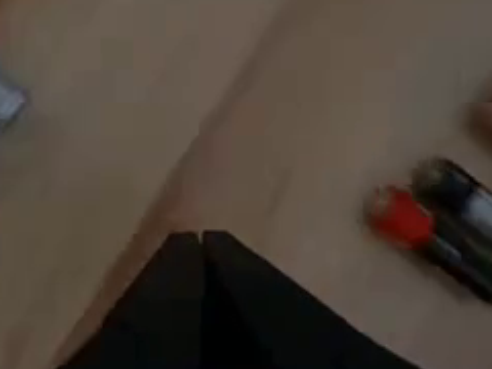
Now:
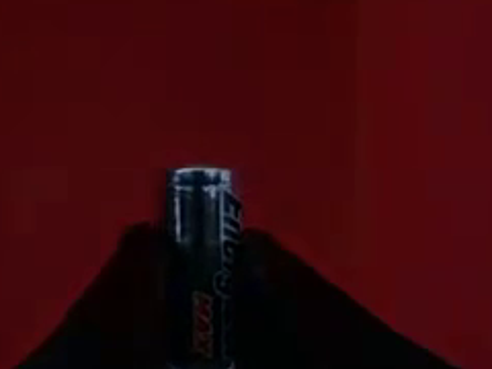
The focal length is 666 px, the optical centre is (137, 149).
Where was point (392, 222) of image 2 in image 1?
out of view
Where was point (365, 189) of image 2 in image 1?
out of view
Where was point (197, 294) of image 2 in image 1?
moved
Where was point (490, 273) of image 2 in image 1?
out of view
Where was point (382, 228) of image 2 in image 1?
out of view
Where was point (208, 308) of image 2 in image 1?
moved
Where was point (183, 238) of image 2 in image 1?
moved
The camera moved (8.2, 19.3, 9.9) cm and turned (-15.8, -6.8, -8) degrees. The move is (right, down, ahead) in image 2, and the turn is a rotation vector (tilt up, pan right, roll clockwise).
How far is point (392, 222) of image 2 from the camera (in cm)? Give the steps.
In image 1: out of view, so can't triangulate
Depth ≈ 15.6 cm
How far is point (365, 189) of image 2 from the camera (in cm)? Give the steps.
In image 1: out of view, so can't triangulate
Depth ≈ 15.4 cm
